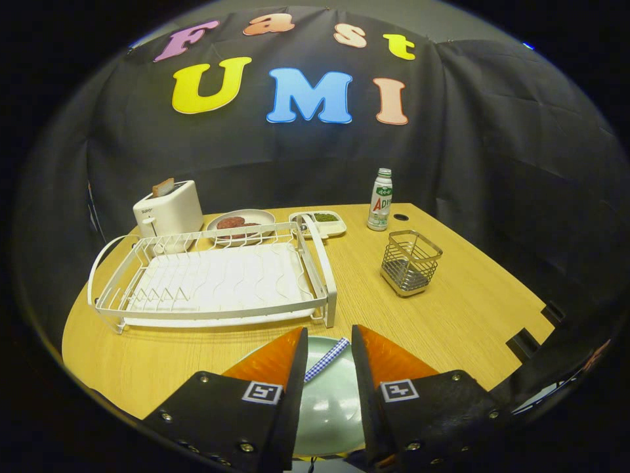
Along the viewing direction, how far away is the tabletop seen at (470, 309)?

Maybe 30.4 cm.

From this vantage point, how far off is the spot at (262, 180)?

I'd estimate 80.2 cm.

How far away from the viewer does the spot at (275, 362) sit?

Depth: 8.9 cm.

